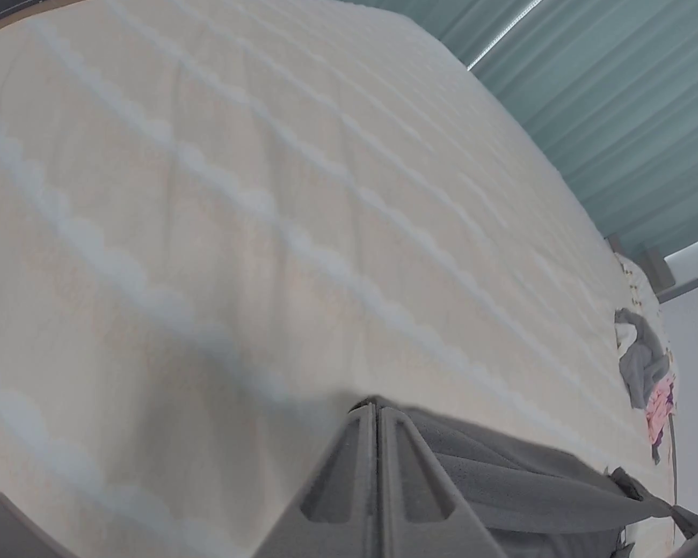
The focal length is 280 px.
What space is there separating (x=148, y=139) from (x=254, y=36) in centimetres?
20.7

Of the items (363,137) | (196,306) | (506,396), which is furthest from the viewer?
(363,137)

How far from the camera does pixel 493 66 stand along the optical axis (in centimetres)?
99.0

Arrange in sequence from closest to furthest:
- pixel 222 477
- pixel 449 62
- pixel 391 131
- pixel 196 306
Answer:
pixel 222 477
pixel 196 306
pixel 391 131
pixel 449 62

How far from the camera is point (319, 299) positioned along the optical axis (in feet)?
0.503

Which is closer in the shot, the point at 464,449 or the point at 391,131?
the point at 464,449

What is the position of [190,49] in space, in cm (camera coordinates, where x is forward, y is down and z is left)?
(18.4, -19.9, 14.5)

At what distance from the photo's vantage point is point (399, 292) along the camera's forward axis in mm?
187

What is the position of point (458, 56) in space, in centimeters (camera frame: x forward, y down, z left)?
(102.5, -105.3, -49.0)

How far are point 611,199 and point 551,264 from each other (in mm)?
1453

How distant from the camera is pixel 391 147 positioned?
264 millimetres

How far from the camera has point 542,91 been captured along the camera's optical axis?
0.967m

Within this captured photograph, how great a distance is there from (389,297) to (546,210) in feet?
1.752

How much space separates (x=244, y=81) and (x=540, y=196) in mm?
620

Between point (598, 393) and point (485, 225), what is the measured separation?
1.089 feet

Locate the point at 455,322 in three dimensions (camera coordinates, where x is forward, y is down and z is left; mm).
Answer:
(204, 34, -81)

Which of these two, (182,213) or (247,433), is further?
(182,213)

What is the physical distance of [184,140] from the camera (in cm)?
15.0

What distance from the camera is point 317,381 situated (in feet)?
0.439

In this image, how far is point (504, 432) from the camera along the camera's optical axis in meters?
0.183

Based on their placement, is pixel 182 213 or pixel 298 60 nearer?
pixel 182 213

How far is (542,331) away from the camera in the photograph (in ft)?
0.907

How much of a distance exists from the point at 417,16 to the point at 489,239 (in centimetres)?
136.0
